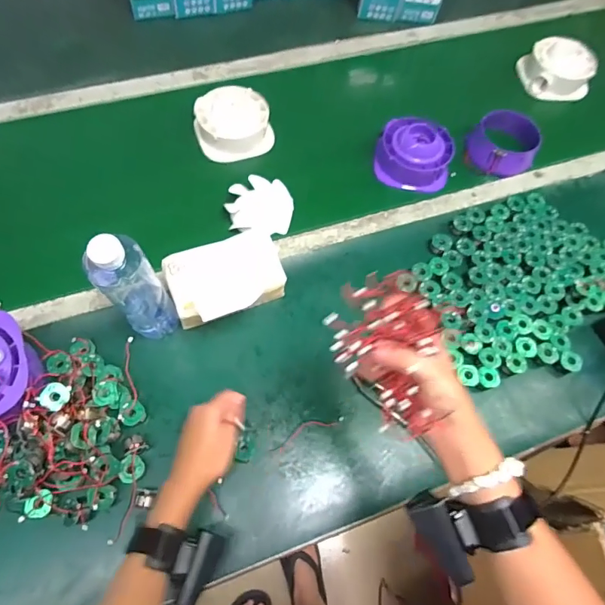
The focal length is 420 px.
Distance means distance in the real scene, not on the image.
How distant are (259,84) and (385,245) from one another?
2.036 ft

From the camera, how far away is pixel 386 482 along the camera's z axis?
0.574 m

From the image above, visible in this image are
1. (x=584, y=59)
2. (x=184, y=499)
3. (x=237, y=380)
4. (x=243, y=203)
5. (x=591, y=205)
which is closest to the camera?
(x=184, y=499)

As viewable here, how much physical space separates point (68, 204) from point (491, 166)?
2.946ft

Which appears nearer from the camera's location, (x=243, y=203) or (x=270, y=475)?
(x=270, y=475)

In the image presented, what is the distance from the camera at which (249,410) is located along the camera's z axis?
0.593 m

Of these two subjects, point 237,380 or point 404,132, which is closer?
point 237,380

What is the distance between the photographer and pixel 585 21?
4.639 feet

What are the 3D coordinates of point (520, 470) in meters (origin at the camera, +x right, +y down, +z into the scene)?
(0.176, 0.136, 0.348)

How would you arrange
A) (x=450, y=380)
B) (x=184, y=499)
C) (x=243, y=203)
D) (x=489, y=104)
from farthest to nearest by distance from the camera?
1. (x=489, y=104)
2. (x=243, y=203)
3. (x=184, y=499)
4. (x=450, y=380)

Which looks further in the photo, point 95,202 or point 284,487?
point 95,202

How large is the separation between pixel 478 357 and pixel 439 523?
0.332m

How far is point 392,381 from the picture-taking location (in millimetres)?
367

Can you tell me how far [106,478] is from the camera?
0.506 metres

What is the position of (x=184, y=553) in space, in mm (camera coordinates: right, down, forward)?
(-114, 244, 405)

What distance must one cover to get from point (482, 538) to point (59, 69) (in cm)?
103.6

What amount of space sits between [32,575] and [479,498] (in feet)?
1.654

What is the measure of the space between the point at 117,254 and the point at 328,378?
0.341 metres

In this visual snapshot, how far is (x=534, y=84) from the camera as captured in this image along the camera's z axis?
0.956 meters

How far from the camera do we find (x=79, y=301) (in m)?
0.640

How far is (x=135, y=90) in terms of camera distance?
0.831 metres

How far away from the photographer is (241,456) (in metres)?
0.545

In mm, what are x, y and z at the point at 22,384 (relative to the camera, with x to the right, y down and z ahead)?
(-332, 98, 489)
